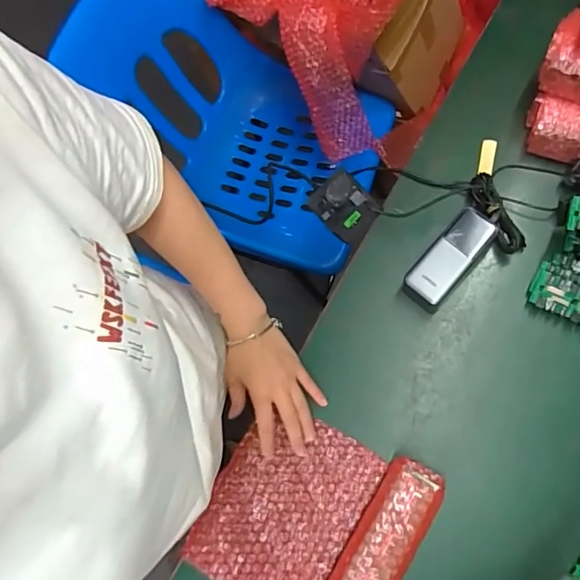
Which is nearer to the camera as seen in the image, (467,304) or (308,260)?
(467,304)

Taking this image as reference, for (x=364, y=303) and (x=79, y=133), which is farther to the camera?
(x=364, y=303)

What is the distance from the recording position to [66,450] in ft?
0.915

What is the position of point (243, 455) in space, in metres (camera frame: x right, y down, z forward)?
(-0.049, 0.194, 0.600)

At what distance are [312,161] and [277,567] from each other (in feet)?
2.512

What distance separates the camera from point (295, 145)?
42.32 inches

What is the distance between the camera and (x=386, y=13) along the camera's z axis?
0.679 metres

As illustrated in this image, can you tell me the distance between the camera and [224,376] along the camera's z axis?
0.589 meters

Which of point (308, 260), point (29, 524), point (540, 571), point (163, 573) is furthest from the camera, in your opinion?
point (308, 260)

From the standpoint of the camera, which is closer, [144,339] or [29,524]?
[29,524]

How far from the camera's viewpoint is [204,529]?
1.933ft

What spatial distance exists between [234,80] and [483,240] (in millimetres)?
726

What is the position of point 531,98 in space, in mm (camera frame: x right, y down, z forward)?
(337, -268, 621)

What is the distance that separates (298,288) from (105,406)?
0.837 meters

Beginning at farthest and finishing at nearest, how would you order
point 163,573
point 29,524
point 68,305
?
1. point 163,573
2. point 68,305
3. point 29,524

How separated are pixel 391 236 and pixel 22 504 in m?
0.487

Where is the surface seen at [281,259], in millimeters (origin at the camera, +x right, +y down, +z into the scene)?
(-11, -63, 978)

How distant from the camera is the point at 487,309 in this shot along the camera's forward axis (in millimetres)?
589

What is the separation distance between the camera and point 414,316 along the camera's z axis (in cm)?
60.1

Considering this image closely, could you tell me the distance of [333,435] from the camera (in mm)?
585

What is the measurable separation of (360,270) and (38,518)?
17.73 inches

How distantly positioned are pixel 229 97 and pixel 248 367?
0.718 m

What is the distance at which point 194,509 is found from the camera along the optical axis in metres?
0.441
